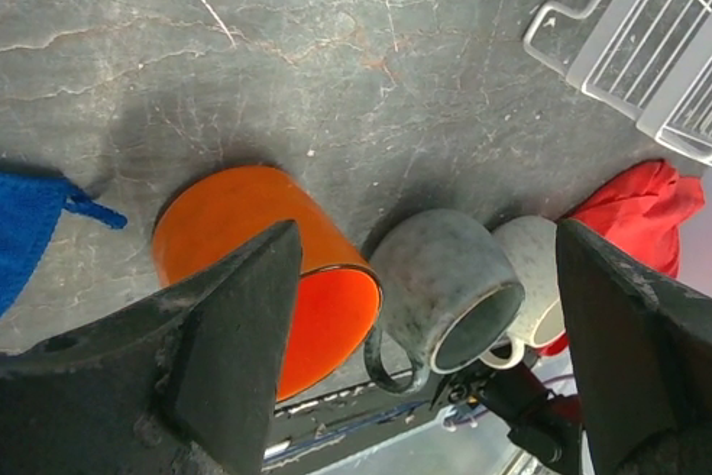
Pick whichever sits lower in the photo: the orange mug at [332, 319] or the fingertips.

The orange mug at [332, 319] is lower in the photo.

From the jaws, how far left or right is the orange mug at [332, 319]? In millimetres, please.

50 mm to the left to line up with the orange mug at [332, 319].

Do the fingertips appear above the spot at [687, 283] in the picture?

Yes.

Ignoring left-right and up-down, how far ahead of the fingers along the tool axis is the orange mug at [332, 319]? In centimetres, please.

Close to 4 cm.

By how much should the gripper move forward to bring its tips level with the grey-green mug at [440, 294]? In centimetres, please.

Approx. 7 cm.

